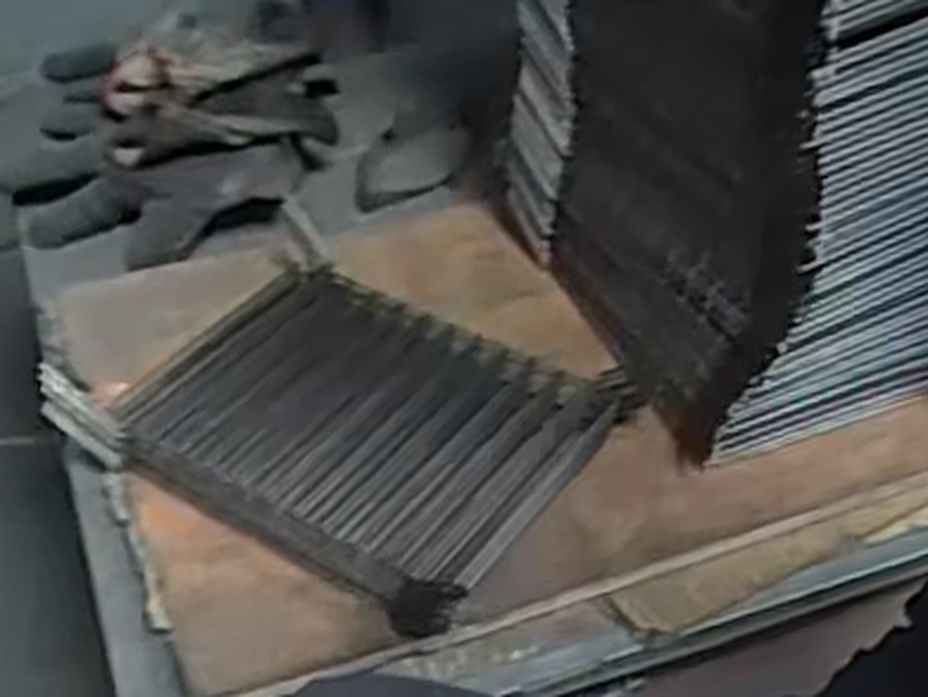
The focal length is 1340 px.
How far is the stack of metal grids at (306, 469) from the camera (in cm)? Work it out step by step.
Edges: (45, 361), (456, 607)
Physical span ≈ 29.1 cm
Apparent span = √((456 - 45)² + (607 - 361)²) = 479 px
Depth = focal length × physical span / apparent span = 1340 × 29.1 / 479 = 81.4 cm
